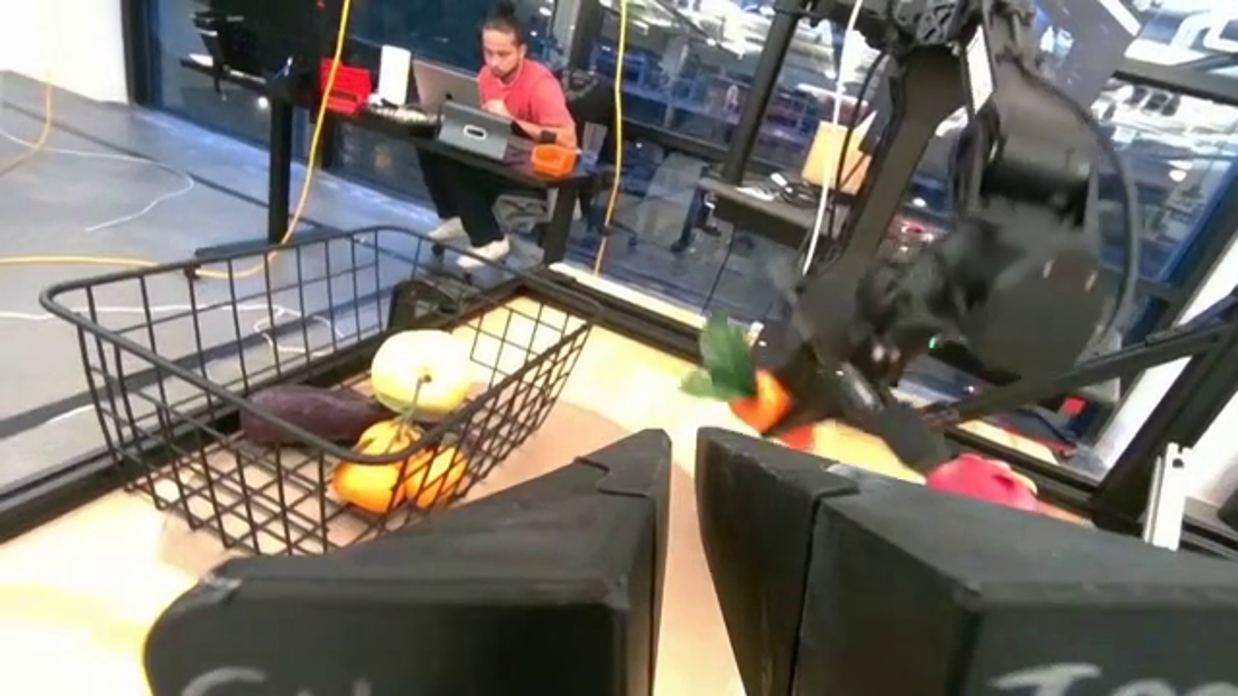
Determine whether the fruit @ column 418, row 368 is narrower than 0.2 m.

Yes

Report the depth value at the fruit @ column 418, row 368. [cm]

About 52.1 cm

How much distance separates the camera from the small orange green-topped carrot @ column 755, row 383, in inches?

About 19.5 in

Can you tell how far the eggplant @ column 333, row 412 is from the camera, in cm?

About 47.1 cm

